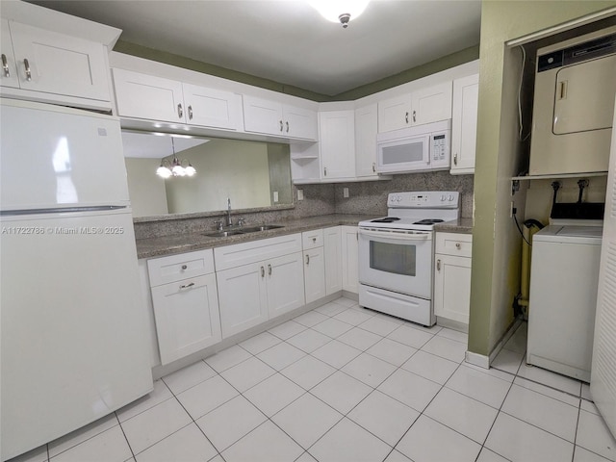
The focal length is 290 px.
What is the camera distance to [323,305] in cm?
308

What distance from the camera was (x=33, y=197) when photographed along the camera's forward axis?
51.8 inches

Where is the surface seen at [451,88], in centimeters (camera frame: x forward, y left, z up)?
(242, -122, 121)

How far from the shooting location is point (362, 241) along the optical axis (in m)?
2.81

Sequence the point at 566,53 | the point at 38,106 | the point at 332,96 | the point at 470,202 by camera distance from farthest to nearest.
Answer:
the point at 332,96, the point at 470,202, the point at 566,53, the point at 38,106

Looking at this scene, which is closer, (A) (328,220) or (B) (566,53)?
(B) (566,53)

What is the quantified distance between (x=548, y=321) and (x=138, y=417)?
8.33 feet

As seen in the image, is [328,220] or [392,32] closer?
[392,32]

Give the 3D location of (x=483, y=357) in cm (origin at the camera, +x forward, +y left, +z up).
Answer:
(192, -118, -85)

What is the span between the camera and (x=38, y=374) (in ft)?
4.51

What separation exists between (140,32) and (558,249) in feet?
10.4

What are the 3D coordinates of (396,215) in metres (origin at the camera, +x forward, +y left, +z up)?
(3.13, -0.96, 0.17)

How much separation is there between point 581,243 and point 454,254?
0.78 meters

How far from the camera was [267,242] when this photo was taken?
247 centimetres

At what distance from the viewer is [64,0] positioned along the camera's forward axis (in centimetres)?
169

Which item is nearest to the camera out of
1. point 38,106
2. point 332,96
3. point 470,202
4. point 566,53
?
point 38,106

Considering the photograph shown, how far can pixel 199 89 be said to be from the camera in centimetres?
224

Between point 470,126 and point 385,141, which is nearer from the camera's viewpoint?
point 470,126

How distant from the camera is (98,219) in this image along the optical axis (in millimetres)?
1507

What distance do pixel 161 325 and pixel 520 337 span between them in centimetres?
269

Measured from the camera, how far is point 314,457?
1.33 meters

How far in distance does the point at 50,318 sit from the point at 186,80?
1780mm

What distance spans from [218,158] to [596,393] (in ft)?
10.3
